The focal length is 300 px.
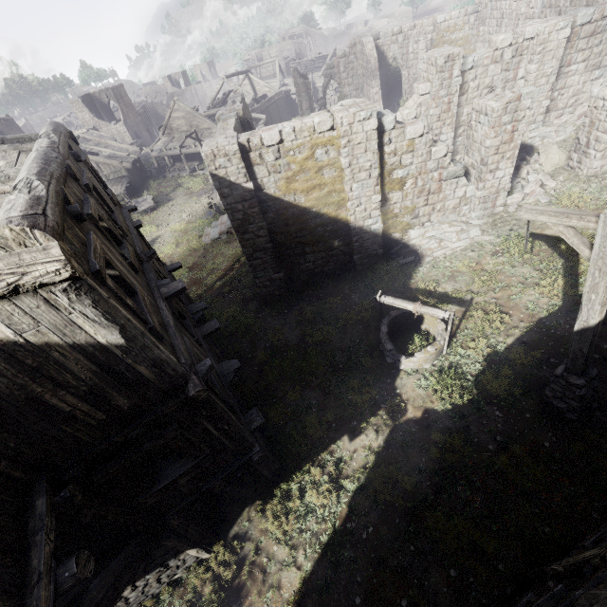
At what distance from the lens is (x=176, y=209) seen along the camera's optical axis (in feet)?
91.0

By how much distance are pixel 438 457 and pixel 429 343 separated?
358 cm

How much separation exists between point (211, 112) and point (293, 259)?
34.0 m

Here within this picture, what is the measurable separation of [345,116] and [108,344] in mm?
9814

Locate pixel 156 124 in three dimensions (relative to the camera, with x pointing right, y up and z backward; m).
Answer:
(-32.13, 38.95, -66.12)

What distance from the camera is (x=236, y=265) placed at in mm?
19203

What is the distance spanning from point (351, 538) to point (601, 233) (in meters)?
7.50

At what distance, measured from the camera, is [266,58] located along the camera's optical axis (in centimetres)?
5603

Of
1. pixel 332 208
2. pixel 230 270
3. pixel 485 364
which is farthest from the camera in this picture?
pixel 230 270

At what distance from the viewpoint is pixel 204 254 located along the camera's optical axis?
21.7 m

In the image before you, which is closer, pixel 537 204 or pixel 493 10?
pixel 537 204

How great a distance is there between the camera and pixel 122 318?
381 centimetres

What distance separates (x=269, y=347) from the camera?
519 inches

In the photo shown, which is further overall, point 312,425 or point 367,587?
point 312,425

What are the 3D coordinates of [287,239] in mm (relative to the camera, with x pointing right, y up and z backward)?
(-679, 2778, -13172)

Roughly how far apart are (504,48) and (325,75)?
50.5ft

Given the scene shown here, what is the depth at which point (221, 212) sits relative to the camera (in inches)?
983

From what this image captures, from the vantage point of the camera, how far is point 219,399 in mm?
6246

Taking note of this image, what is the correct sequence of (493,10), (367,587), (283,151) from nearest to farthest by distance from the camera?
(367,587) → (283,151) → (493,10)

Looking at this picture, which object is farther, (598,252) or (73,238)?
(598,252)

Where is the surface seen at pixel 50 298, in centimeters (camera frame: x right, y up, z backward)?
(-271, 6, -325)

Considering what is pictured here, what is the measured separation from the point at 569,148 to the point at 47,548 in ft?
71.1

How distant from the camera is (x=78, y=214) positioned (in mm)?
4520
